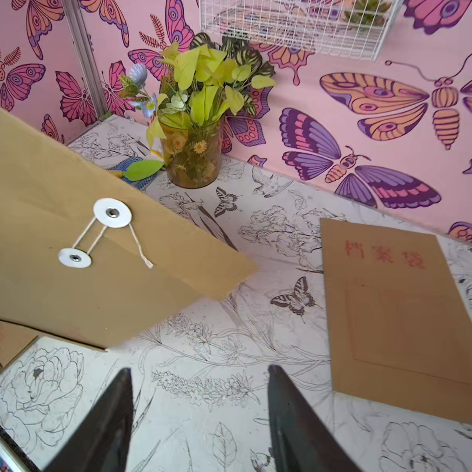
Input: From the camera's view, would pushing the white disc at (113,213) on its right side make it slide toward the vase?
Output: no
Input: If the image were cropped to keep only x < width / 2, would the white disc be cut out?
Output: no
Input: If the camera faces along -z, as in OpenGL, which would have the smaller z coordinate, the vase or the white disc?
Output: the vase
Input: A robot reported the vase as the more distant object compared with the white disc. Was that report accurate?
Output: yes
